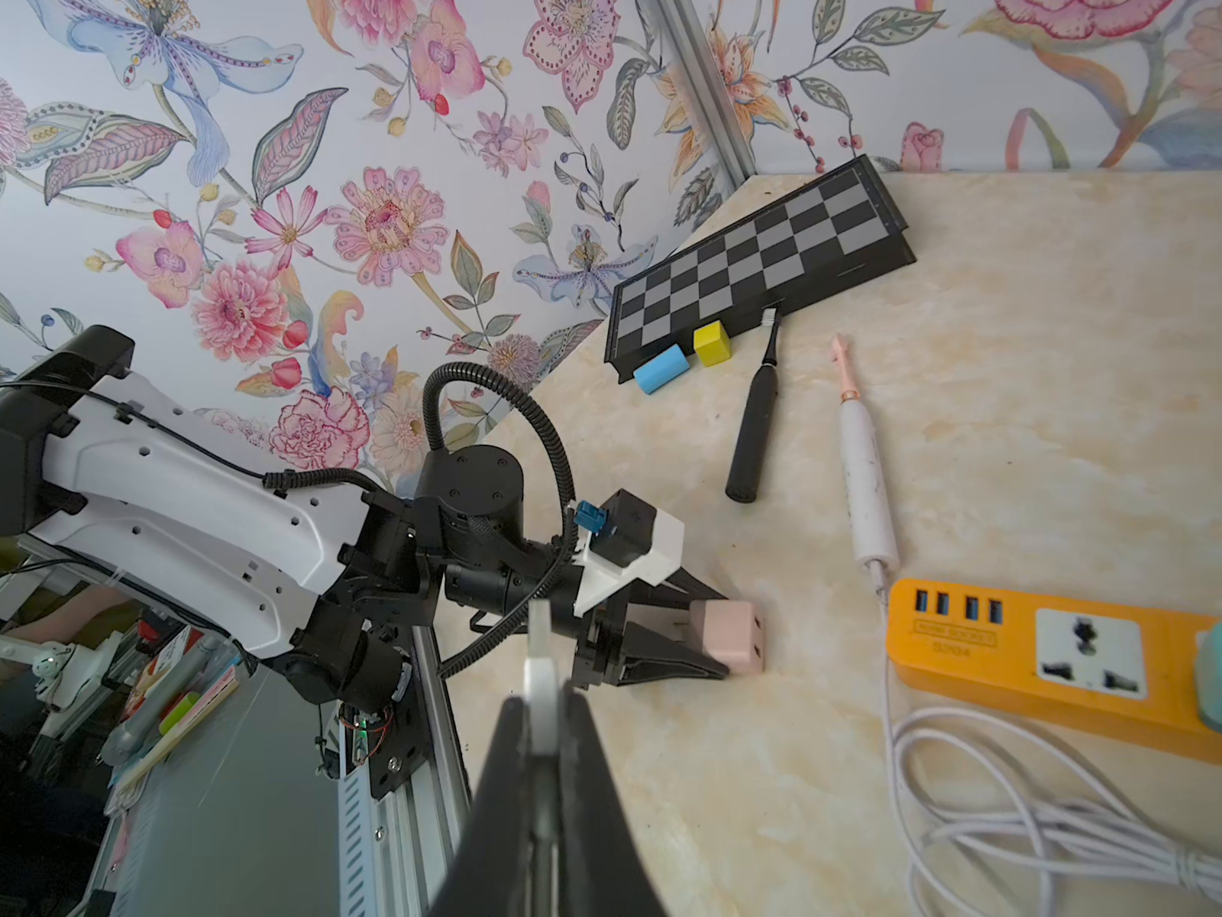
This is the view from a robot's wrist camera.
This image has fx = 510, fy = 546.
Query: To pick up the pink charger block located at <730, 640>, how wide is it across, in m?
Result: 0.047 m
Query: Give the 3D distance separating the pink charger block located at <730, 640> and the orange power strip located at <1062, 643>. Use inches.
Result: 6.3 in
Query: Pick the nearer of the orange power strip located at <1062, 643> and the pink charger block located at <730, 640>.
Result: The orange power strip
